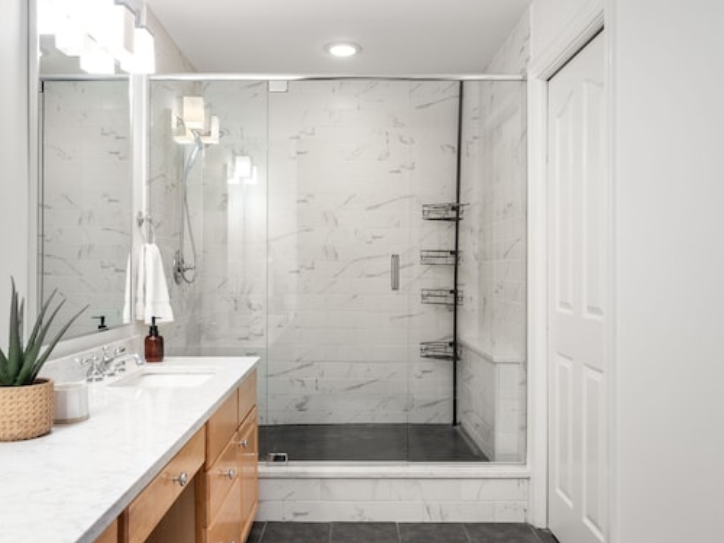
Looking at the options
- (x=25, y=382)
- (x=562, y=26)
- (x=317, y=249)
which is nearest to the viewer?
(x=25, y=382)

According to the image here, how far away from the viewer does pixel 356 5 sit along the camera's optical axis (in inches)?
115

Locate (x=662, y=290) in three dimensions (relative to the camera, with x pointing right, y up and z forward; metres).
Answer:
(0.83, -0.05, 1.69)

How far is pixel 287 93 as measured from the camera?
9.98 ft

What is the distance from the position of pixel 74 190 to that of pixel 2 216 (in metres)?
0.44

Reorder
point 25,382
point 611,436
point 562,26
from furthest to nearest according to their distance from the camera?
point 562,26, point 611,436, point 25,382

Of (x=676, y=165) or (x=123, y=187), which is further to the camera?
(x=123, y=187)

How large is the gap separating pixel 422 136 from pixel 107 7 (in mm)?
1722

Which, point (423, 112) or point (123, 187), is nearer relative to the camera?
point (123, 187)

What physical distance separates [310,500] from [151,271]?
52.6 inches

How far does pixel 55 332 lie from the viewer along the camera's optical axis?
2047 millimetres

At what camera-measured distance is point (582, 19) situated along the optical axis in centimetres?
226

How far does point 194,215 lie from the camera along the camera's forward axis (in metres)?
3.06

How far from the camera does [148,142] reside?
283 centimetres

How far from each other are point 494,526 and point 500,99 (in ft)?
6.96

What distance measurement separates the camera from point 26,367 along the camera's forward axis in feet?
4.52

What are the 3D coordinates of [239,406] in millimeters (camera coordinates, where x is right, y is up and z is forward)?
(-470, -515, 2283)

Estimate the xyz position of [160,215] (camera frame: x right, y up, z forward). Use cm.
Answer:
(-99, 28, 291)

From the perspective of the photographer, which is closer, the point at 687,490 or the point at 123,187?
the point at 687,490

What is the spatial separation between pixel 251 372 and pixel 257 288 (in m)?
0.64

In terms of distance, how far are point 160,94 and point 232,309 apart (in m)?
1.13

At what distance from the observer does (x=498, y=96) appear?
3.13 m

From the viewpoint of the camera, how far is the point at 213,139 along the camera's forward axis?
303cm
